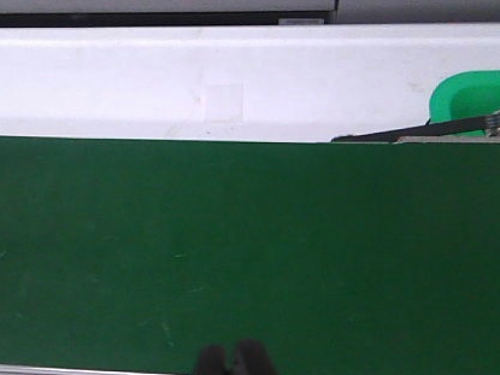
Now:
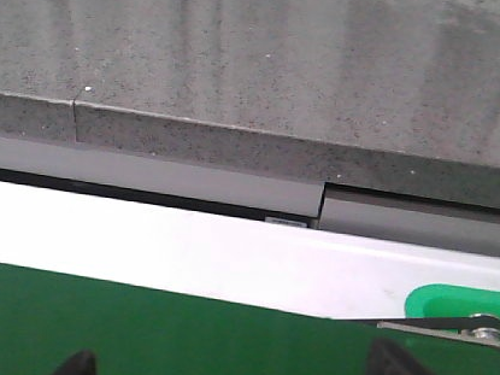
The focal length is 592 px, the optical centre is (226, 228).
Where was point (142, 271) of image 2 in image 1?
[162, 107]
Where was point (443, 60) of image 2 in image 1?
out of view
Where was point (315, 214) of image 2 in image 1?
[331, 7]
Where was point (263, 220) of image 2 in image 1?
[276, 23]
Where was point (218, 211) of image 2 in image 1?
[228, 22]
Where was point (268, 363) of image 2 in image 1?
[293, 197]
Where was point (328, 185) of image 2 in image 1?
out of view
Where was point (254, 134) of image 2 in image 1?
out of view
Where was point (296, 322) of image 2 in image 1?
[318, 151]
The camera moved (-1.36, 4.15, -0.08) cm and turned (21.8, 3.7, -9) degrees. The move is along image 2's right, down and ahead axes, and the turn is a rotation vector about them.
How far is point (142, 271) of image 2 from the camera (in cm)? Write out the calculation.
Match in image 1: (162, 107)
Lens distortion: small
With the camera's turn undone = (162, 107) rotated by (-21.8, -3.7, 9) degrees = (125, 322)
Shift in y = 322 - 271 = 51 px
Pixels from centre = 322 - 228 = 94 px
Depth = (focal length * move down - pixels from centre * move ahead) / shift = (592 * 4.15 - 94 * (-0.08)) / 51 = (2456.8 - (-7.52)) / 51 = 2464.32 / 51 = 48.3 cm
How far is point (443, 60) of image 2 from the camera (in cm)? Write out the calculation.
Match in image 1: out of view, so can't triangulate
Depth ≈ 64.9 cm
